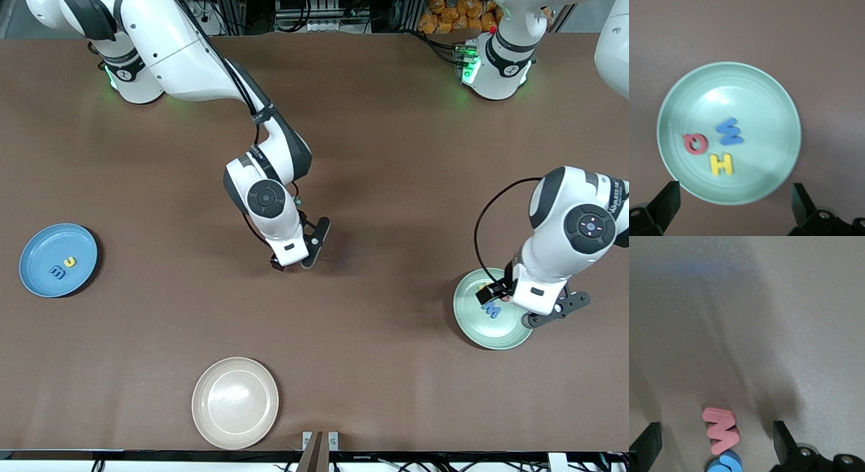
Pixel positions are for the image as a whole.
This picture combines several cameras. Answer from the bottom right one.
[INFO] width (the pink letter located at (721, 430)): 22 millimeters
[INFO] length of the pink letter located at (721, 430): 32 millimeters
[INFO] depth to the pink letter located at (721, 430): 143 millimeters
